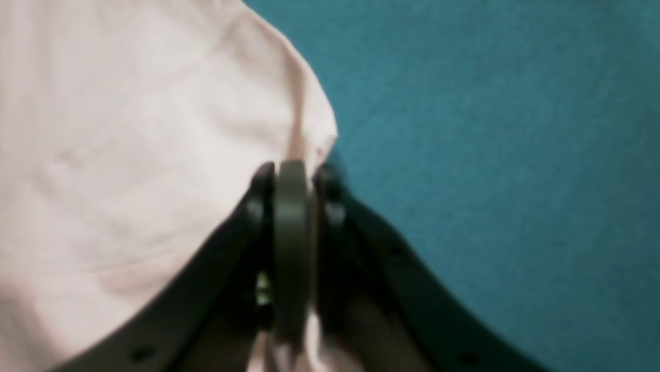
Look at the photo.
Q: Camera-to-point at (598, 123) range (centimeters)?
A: 14.2
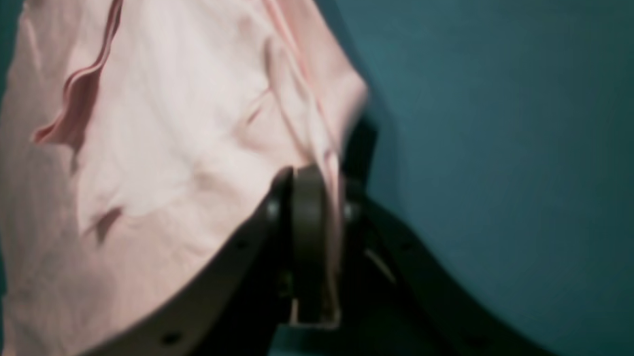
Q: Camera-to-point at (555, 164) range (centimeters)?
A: 11.2
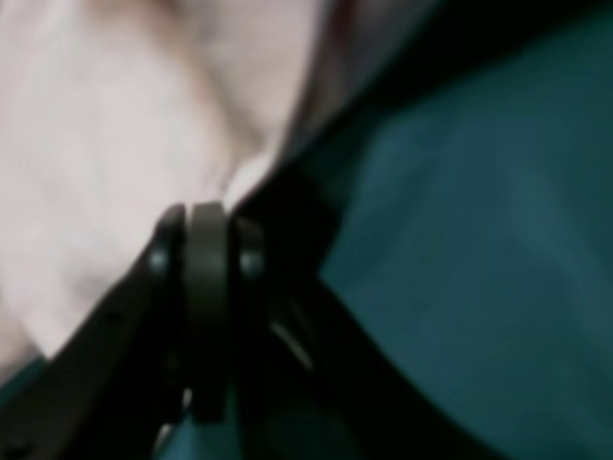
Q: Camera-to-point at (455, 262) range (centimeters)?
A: 12.3
